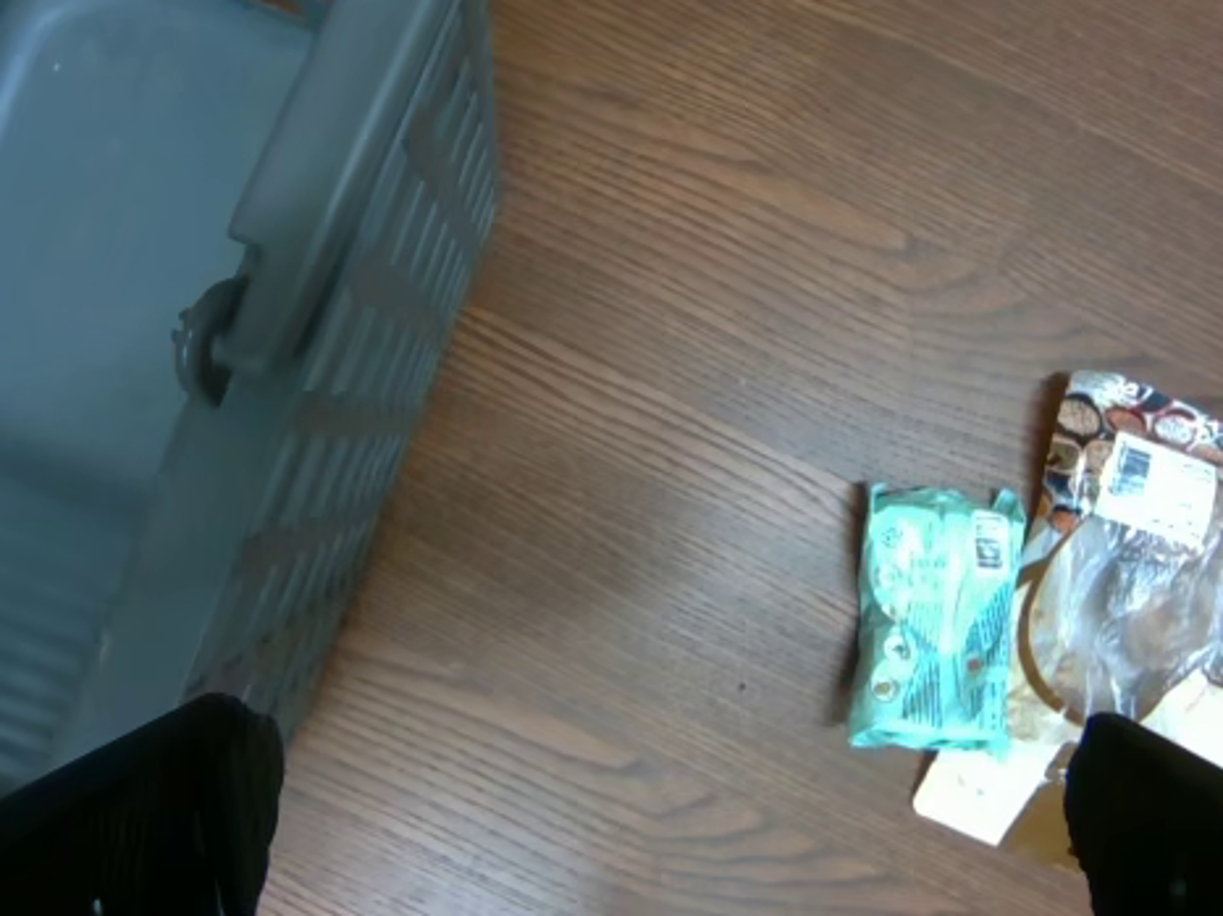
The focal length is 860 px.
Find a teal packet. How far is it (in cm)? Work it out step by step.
Pixel: (932, 615)
Endpoints: (927, 749), (946, 490)
Size in pixels = sqrt((946 - 927)**2 + (749 - 490)**2) = 260 px
Actual size ~ 11.7 cm
Distance = focal length * actual size / size in pixels = 860 * 11.7 / 260 = 38.7 cm
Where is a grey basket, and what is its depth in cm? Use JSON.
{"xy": [59, 366], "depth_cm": 37.4}
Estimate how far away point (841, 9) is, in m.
0.417
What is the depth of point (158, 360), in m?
0.378
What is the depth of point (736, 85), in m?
0.413
